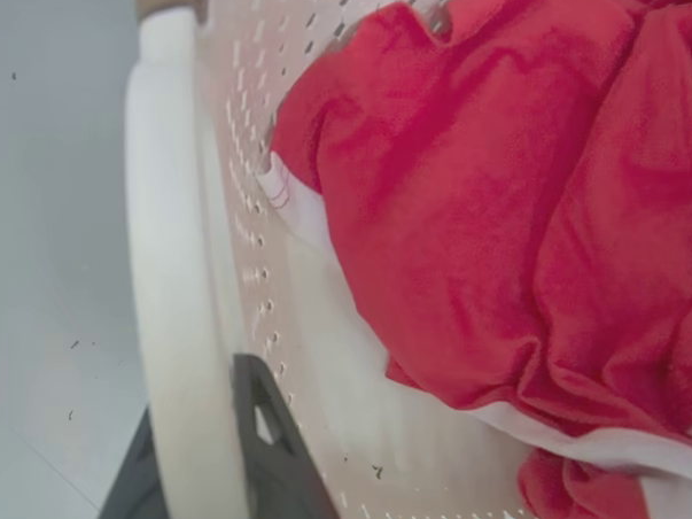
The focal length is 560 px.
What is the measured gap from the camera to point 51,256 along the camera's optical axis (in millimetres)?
211

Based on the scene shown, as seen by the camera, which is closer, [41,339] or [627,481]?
[627,481]

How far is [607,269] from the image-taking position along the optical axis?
0.192 m

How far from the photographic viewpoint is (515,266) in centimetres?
20.1

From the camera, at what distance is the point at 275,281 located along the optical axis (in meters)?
0.184

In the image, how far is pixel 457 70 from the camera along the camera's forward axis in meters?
0.194

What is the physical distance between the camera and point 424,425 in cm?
20.2

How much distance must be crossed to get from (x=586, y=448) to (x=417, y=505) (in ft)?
0.181

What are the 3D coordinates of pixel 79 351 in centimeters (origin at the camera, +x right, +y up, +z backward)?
(-10.9, -3.8, -21.5)

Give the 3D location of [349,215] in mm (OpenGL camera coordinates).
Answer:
(0, 14, -193)

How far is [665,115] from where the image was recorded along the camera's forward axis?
0.185 meters

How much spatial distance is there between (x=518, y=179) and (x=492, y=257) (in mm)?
26

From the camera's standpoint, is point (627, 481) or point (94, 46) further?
point (94, 46)

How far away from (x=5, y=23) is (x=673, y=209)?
0.797ft

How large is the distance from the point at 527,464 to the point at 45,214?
0.652 ft

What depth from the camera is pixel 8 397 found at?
0.210 m

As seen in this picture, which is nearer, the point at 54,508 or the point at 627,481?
the point at 627,481

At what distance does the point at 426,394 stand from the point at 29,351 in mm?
158

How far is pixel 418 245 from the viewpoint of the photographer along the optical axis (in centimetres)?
19.1

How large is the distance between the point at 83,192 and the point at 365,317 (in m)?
0.122

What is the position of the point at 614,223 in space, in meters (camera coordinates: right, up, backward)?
(0.080, 0.010, -0.190)
